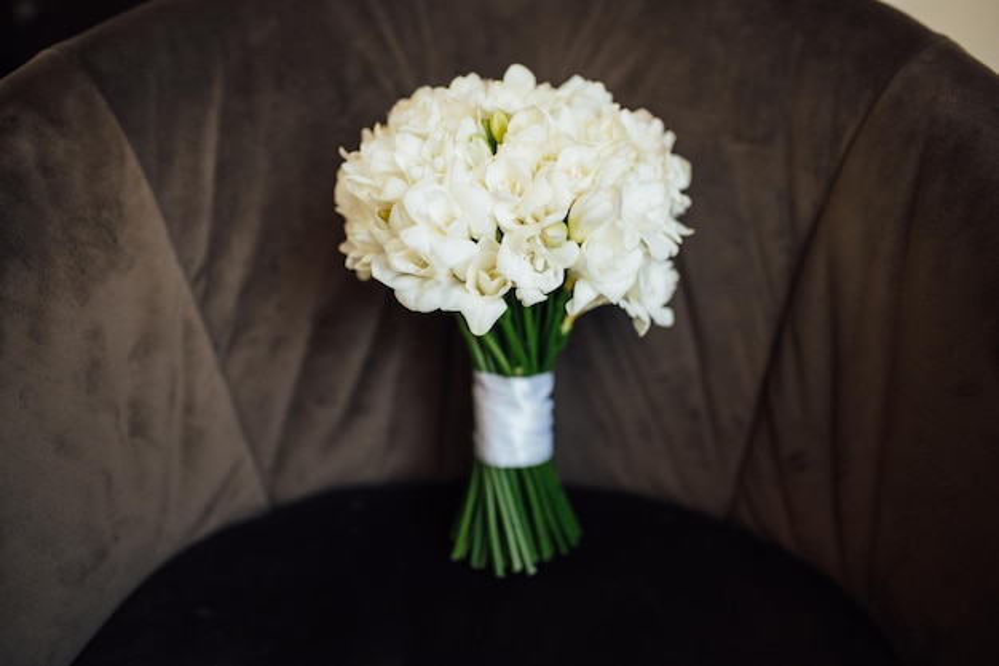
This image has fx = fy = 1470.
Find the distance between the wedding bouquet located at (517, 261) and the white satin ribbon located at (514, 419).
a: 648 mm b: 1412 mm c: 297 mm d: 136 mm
d
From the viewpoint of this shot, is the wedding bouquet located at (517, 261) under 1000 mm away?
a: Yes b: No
a
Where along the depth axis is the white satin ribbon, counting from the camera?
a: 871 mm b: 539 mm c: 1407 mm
a
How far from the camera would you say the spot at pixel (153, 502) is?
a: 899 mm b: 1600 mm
a
